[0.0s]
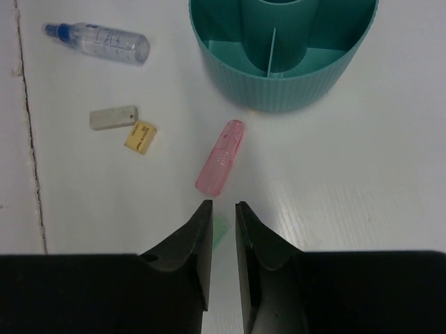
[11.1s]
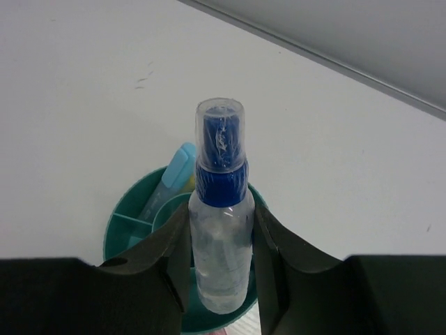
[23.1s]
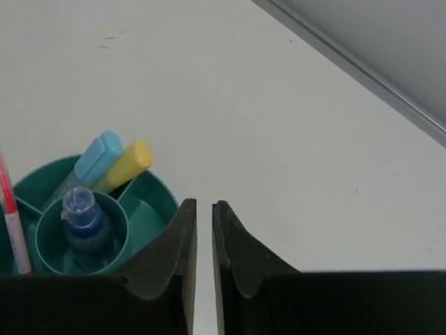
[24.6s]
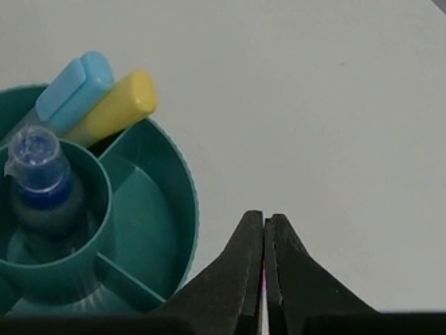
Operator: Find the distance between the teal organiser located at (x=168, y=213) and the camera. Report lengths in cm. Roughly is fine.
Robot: It's 33 cm away.
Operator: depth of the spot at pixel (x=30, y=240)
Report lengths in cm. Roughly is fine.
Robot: It's roughly 27 cm from the lens.
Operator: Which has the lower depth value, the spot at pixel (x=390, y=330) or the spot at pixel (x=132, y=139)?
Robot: The spot at pixel (x=390, y=330) sits closer.
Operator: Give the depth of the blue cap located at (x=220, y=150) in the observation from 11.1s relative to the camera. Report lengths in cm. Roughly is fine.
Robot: 11 cm, roughly.
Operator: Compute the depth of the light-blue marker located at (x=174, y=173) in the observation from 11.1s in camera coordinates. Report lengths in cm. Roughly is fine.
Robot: That's 25 cm.
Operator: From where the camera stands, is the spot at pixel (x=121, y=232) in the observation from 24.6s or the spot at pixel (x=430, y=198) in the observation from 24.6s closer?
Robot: The spot at pixel (x=121, y=232) in the observation from 24.6s is nearer the lens.
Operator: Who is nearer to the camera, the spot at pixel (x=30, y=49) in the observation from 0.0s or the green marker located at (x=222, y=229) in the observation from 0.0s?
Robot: The green marker located at (x=222, y=229) in the observation from 0.0s, by the look of it.
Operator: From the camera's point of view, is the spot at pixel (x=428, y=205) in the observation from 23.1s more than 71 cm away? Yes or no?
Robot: No.
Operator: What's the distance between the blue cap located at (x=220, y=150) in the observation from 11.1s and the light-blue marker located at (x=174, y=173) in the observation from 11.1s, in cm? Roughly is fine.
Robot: 14 cm
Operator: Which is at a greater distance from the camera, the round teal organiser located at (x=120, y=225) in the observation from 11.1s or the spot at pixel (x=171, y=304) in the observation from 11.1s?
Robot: I'd go with the round teal organiser located at (x=120, y=225) in the observation from 11.1s.
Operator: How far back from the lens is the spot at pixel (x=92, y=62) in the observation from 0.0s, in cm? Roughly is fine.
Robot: The camera is 33 cm from the spot at pixel (x=92, y=62) in the observation from 0.0s.
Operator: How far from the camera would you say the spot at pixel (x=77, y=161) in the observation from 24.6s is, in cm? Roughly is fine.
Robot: Around 26 cm.
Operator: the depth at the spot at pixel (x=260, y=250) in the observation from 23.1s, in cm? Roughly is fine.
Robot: Around 9 cm.
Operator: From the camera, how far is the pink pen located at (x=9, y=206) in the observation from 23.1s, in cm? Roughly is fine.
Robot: I'd say 27 cm.
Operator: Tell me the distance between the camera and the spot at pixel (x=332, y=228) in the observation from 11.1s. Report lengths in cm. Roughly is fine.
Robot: It's about 35 cm away.
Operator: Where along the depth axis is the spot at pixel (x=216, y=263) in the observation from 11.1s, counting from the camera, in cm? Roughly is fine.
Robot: The spot at pixel (x=216, y=263) in the observation from 11.1s sits about 15 cm away.
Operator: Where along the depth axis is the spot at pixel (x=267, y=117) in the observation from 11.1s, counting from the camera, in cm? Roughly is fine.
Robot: About 43 cm from the camera.
